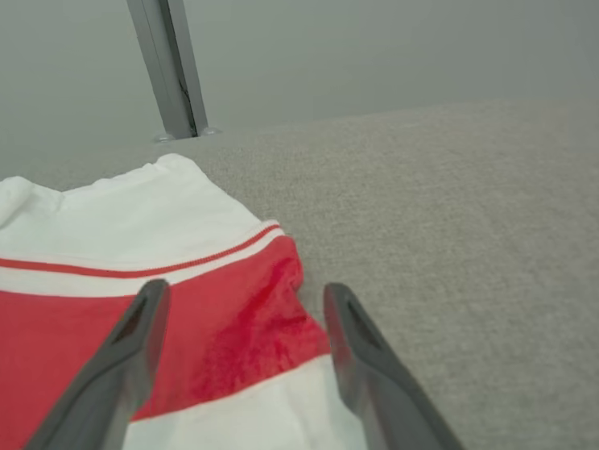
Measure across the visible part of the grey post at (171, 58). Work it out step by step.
Real size ≈ 6.5 cm
Opposite edges: (146, 65), (193, 53)
Size in the image = √((193 − 146)² + (65 − 53)²) = 49 px
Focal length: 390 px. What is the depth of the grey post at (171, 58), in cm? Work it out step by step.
Distance = focal length × real size ÷ size in the image = 390 × 6.5 ÷ 49 = 51.7 cm
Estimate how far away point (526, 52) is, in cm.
47.9
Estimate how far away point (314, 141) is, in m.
0.250
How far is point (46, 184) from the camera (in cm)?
25.4
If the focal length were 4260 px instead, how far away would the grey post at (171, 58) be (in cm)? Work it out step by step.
Distance = focal length × real size ÷ size in the image = 4260 × 6.5 ÷ 49 = 565.1 cm
